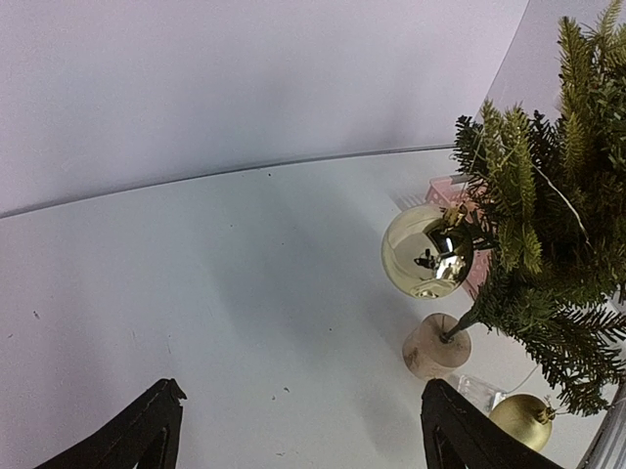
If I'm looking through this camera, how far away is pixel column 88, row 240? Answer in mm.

around 401 mm

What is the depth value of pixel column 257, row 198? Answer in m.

around 0.529 m

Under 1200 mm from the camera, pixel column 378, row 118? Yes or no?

yes

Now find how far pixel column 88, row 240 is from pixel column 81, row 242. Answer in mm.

around 11 mm

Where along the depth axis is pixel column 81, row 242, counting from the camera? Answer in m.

around 0.396 m

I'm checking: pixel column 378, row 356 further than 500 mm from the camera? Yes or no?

no

